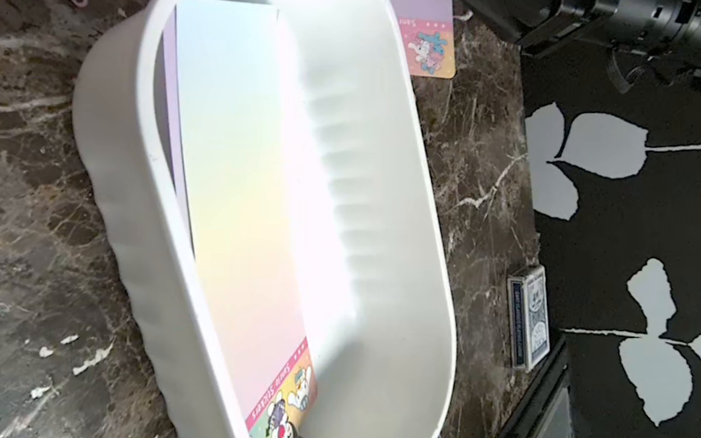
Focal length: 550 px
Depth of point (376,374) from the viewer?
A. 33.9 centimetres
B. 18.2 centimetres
A
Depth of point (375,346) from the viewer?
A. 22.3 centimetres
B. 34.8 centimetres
B
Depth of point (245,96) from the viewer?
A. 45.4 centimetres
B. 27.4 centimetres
B
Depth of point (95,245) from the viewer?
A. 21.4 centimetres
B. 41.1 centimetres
A
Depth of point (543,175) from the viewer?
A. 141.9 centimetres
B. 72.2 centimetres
B
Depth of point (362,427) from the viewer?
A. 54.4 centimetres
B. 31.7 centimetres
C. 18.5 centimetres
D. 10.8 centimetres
B
